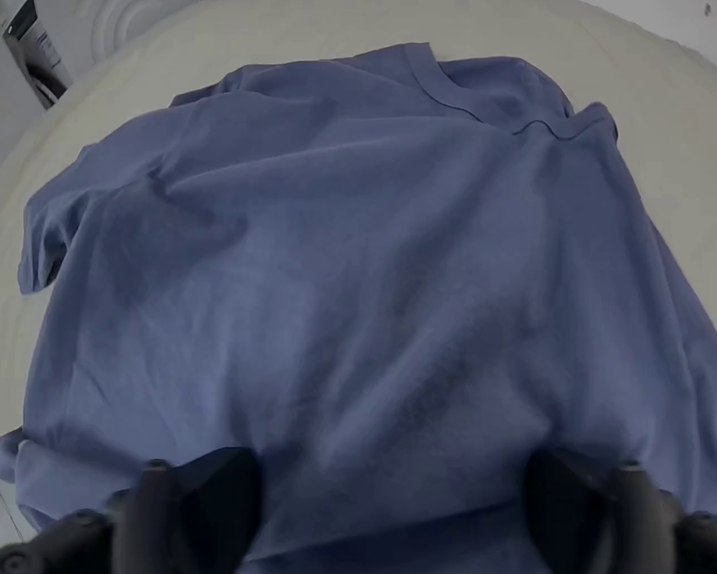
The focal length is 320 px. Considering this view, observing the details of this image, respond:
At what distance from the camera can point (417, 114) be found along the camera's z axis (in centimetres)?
20.1

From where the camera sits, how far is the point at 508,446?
0.424ft

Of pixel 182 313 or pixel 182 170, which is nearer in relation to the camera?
pixel 182 313

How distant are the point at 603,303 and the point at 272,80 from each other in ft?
0.95

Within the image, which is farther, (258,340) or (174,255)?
(174,255)

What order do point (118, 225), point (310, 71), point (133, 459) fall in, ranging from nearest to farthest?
point (133, 459)
point (118, 225)
point (310, 71)

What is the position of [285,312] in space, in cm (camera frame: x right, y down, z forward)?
(-3.7, 1.2, 15.8)

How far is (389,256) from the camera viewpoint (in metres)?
0.16

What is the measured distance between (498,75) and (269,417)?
0.29 metres

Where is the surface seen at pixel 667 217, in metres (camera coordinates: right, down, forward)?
(0.220, -0.056, 0.153)

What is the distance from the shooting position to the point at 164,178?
0.19m

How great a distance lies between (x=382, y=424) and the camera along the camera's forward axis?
0.13 m

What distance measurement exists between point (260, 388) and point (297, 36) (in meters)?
0.38

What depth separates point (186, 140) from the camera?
7.92 inches

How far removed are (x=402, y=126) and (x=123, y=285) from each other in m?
0.21

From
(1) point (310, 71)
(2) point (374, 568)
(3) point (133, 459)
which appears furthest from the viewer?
(1) point (310, 71)

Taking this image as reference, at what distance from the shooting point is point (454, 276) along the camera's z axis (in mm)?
157

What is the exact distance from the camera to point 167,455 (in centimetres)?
14.7

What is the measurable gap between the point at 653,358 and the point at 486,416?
0.12 m

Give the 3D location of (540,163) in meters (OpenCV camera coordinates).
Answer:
(0.116, -0.083, 0.175)

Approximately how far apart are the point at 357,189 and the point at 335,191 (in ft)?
0.04

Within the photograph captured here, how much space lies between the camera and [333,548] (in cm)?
12.2

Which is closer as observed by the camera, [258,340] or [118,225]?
[258,340]
